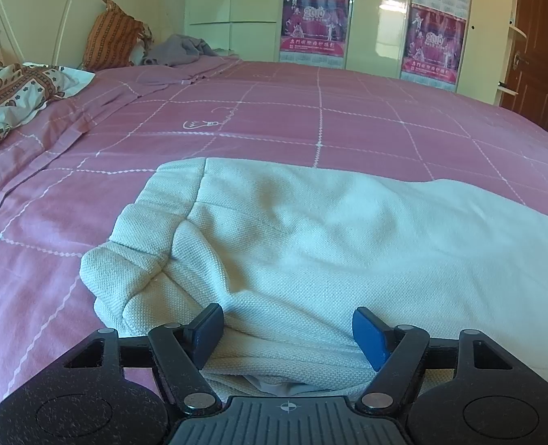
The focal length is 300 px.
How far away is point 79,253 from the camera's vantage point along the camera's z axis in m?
0.198

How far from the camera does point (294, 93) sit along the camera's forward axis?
0.613 metres

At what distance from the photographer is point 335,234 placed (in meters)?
0.214

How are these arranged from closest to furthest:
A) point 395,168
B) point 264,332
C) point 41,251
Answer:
point 264,332, point 41,251, point 395,168

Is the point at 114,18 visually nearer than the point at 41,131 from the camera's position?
No

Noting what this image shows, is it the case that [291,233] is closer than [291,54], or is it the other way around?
[291,233]

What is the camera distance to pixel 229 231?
0.197 metres

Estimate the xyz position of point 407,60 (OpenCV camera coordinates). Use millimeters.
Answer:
(818, -1033, 1575)

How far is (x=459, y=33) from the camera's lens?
1383 millimetres

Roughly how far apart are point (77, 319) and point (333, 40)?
1.907m

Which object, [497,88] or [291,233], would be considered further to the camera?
[497,88]

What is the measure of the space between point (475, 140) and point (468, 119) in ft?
0.618

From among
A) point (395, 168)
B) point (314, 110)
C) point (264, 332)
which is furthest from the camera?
point (314, 110)

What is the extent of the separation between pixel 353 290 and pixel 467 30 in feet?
6.965

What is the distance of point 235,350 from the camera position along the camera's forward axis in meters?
0.134

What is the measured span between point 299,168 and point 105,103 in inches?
19.71

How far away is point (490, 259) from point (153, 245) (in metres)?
0.246

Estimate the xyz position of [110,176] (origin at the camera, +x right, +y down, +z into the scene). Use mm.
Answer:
(-188, -55, 310)

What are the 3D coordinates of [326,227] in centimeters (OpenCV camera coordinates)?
(3.9, 0.4, 21.9)

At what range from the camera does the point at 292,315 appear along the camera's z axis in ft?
0.482

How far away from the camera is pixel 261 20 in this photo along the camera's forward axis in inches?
61.02

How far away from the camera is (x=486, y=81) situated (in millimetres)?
1521

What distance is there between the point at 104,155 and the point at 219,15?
1691mm
